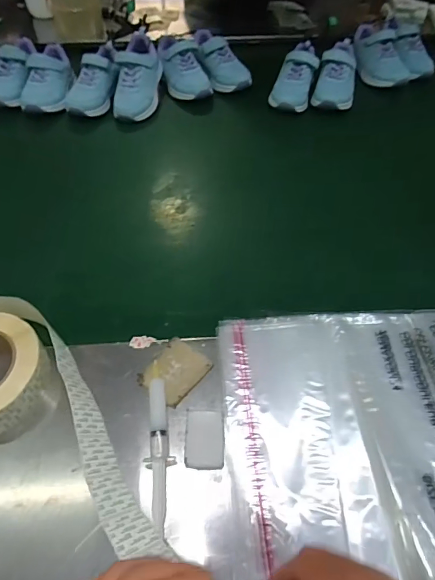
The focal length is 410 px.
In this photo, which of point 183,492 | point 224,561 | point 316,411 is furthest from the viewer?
point 316,411

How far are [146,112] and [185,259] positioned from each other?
31.4 cm

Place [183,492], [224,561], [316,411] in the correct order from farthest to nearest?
1. [316,411]
2. [183,492]
3. [224,561]

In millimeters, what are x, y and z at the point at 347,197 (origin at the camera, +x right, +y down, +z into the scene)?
(254, -181, 802)

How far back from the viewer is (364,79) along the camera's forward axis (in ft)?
2.83

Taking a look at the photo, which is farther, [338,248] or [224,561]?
[338,248]

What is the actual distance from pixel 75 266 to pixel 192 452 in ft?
1.79

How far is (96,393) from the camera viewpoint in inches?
17.25

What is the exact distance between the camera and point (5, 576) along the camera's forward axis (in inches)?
13.44

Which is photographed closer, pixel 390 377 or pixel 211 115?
pixel 390 377

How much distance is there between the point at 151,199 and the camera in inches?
34.10

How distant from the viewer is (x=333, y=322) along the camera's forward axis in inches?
18.86

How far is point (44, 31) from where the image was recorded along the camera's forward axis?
3.239ft

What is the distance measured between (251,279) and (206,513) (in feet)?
1.98

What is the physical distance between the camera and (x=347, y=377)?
0.44 m

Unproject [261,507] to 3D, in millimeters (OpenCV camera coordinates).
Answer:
(40, 195, 369)

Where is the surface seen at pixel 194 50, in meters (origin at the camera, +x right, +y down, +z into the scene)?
(-0.045, -0.475, 0.817)

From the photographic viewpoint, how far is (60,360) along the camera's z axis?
425 millimetres

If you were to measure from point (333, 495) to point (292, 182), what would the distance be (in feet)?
2.06

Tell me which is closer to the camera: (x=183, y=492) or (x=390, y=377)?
(x=183, y=492)

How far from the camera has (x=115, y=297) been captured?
874 mm

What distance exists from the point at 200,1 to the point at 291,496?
3.811ft

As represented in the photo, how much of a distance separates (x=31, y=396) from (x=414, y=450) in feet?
1.26
